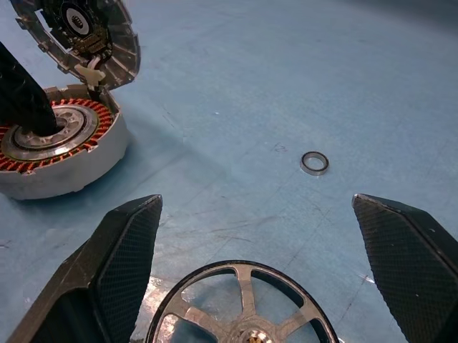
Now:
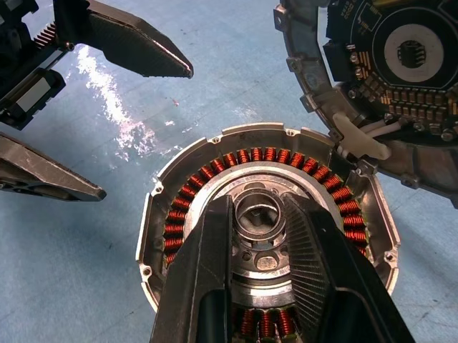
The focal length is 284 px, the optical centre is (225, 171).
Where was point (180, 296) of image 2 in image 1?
on the gripper
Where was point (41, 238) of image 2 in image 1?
out of view
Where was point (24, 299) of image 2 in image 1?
out of view
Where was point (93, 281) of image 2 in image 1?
out of view
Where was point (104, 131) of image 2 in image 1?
out of view
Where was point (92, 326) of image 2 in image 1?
out of view
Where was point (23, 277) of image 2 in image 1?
out of view
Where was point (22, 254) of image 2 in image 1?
out of view
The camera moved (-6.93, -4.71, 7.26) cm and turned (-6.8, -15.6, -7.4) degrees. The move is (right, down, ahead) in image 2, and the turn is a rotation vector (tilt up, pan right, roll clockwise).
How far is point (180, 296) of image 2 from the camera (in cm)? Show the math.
Match in image 1: it moves with the camera, so can't triangulate
Depth ≈ 6.0 cm
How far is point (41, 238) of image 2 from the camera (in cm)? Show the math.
Match in image 1: out of view, so can't triangulate
Depth ≈ 15.7 cm
